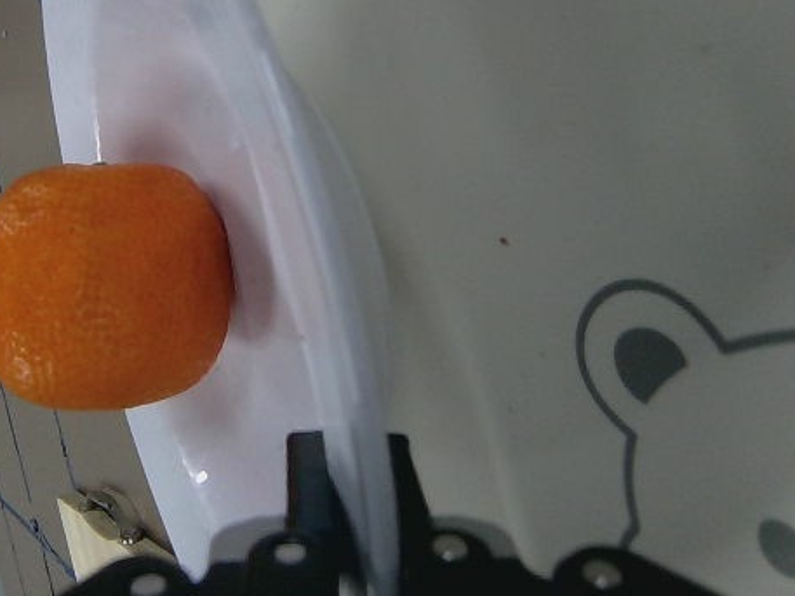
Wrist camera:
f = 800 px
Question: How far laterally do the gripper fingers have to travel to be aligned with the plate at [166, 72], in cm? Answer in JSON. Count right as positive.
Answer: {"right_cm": -4.6}

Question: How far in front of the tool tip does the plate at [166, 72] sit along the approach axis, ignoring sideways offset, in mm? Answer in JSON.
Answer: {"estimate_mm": 69}

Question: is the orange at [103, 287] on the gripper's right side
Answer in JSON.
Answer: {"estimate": false}

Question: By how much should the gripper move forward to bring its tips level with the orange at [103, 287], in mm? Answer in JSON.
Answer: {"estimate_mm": 19}

